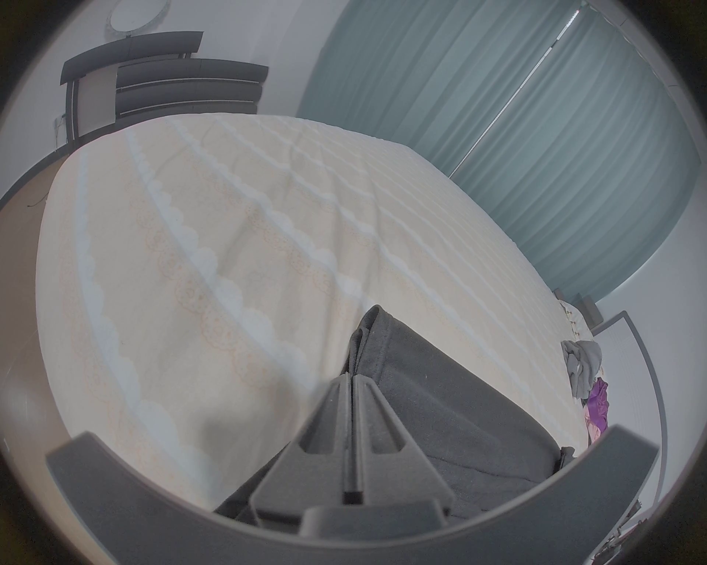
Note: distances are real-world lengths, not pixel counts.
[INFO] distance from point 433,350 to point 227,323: 15.1 centimeters
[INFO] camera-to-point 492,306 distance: 26.5 centimeters
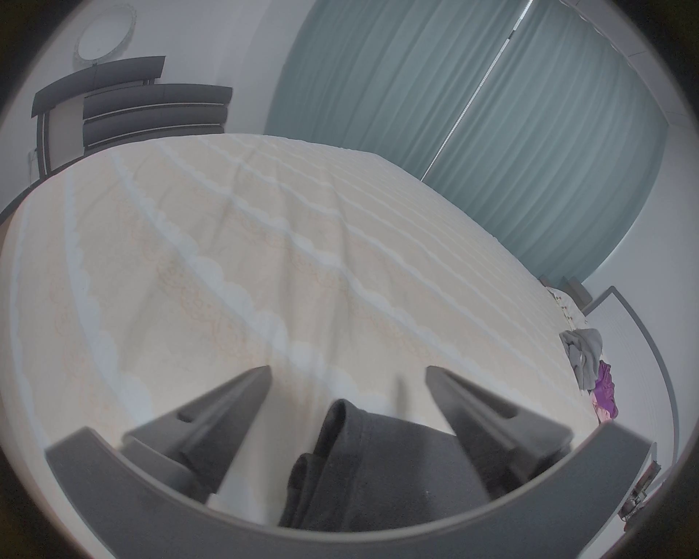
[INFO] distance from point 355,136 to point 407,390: 167.0 centimeters
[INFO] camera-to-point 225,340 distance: 8.6 centimeters
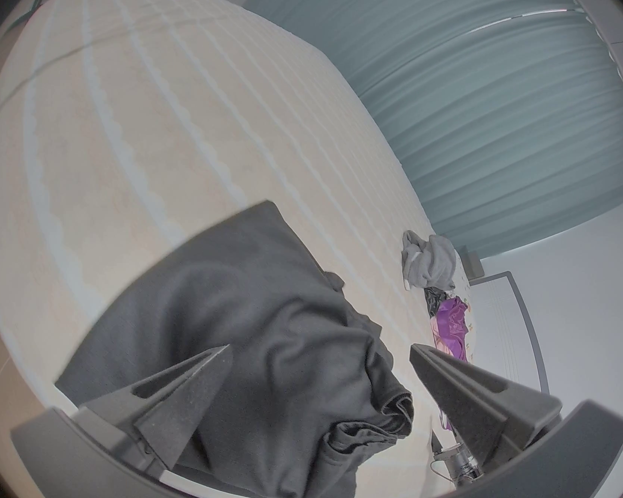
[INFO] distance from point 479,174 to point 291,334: 167.0 centimeters
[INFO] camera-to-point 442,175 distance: 122.5 centimeters
